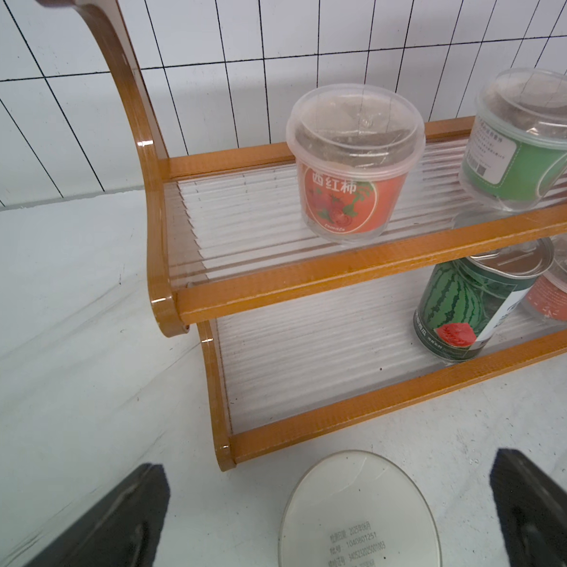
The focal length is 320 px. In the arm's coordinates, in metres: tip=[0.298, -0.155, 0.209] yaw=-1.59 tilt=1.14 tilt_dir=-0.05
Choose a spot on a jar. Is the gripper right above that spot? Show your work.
Jar: at (357, 515)
Where the gripper would land: (298, 512)
Error right in the image ≈ 0.031 m
Error up in the image ≈ -0.001 m
Image right, in the arm's axes = (cos(yaw), sin(yaw)) = (cos(-1.59), sin(-1.59)) = (-0.019, -1.000)
Image up, in the arm's axes = (-sin(yaw), cos(yaw)) = (1.000, -0.019)
Move = error right × image right + error up × image up = 0.031 × (-0.019, -1.000) + (-0.001) × (1.000, -0.019) = (-0.002, -0.031) m
Goal = tip + move = (0.298, -0.155) + (-0.002, -0.031) = (0.296, -0.186) m
Length of the move = √((-0.002)² + (-0.031)²) = 0.031 m
Lined up (within 0.02 m)? 0.031 ≥ 0.02, so no
